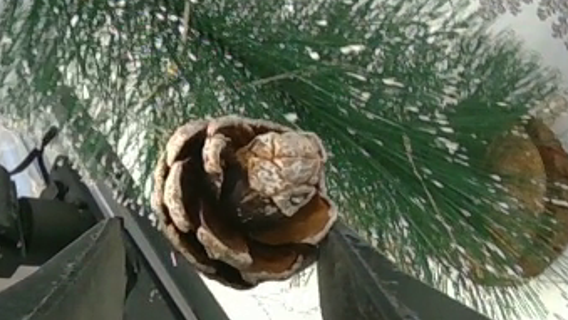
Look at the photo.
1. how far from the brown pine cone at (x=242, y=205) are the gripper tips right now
The brown pine cone at (x=242, y=205) is 2.2 centimetres away.
